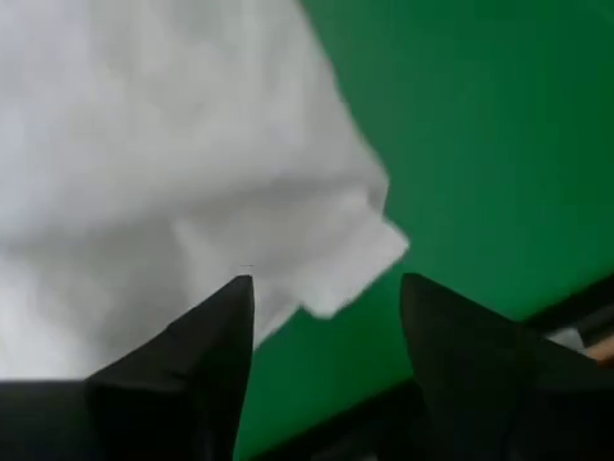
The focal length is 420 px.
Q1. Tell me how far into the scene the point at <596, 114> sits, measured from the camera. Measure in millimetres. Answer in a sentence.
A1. The point at <596, 114> sits 195 millimetres from the camera.

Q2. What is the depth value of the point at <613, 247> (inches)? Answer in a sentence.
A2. Measured from the camera, the point at <613, 247> is 8.5 inches away.

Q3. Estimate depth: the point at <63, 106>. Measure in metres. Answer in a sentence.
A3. The depth of the point at <63, 106> is 0.155 metres.

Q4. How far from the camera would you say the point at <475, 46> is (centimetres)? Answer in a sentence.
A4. From the viewpoint of this photo, the point at <475, 46> is 17.8 centimetres away.

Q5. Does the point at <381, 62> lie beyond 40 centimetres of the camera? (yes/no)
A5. No.

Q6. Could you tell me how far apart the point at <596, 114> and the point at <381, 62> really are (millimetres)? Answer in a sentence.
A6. The vector from the point at <596, 114> to the point at <381, 62> has a length of 107 millimetres.

